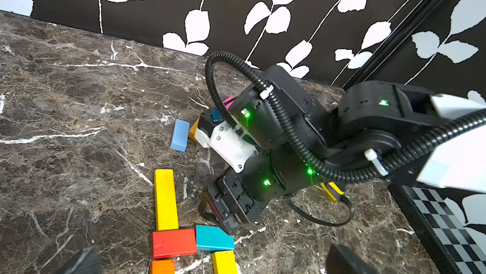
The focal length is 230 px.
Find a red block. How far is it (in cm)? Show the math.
Position in the image: (172, 243)
Opposite edges: (152, 245), (195, 241)
Span in pixels = √((195 − 152)² + (245 − 241)²) = 43 px
Physical span ≈ 5.9 cm
Distance = focal length × physical span / span in pixels = 230 × 5.9 / 43 = 31.6 cm
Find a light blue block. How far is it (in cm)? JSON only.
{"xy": [212, 238], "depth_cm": 34.3}
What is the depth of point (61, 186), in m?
0.329
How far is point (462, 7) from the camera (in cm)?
65.5
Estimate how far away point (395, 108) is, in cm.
18.5
